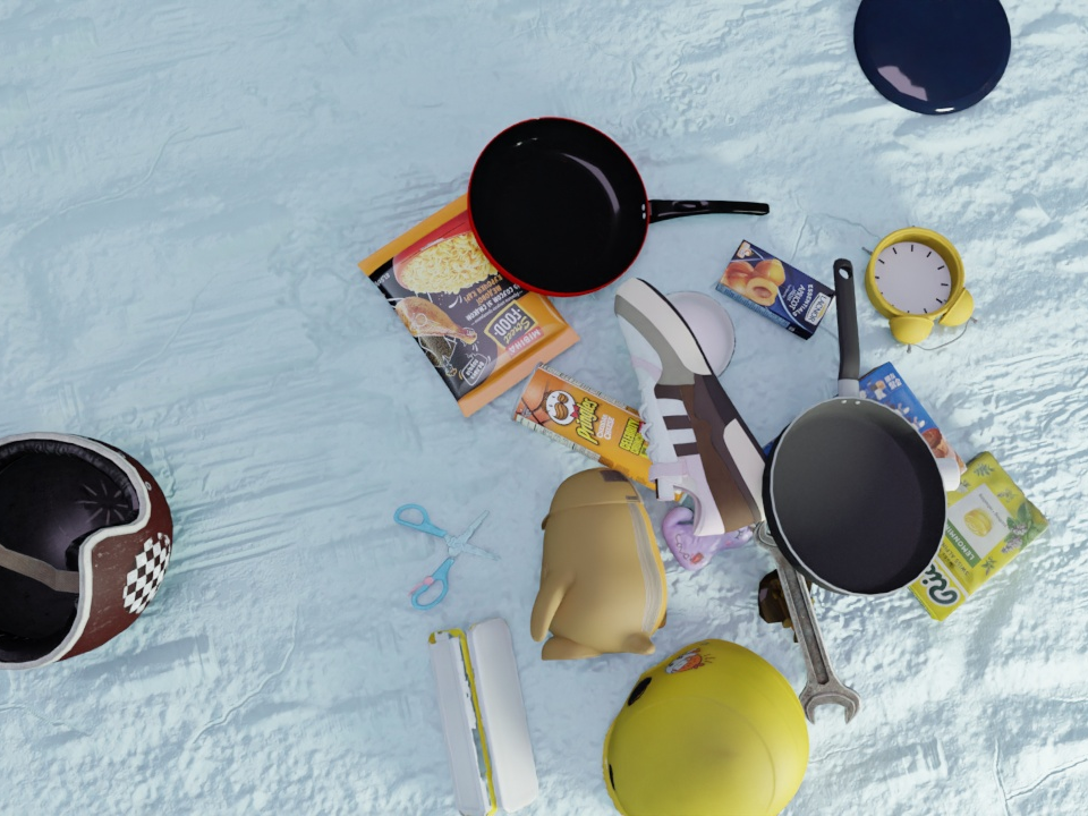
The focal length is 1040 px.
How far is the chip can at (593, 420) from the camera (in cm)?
118.0
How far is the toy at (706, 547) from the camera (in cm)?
119.5
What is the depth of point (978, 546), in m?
1.187
